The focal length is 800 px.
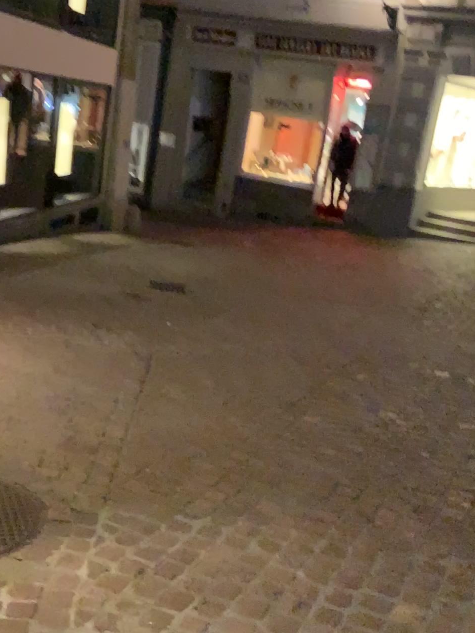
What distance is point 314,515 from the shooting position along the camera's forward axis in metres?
2.93

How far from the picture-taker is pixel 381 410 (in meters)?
4.21

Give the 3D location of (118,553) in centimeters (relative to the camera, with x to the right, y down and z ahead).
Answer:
(-38, 76, 256)

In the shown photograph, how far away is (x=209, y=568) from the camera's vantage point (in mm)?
2508

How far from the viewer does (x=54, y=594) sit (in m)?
2.28

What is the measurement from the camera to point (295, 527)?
2.83 metres

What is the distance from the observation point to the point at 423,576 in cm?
254

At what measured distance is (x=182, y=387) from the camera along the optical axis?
4395 millimetres

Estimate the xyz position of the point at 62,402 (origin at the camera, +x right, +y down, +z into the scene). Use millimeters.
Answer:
(-870, 430, 3919)

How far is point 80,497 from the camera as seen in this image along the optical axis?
117 inches

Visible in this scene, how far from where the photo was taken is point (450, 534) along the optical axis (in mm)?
2844
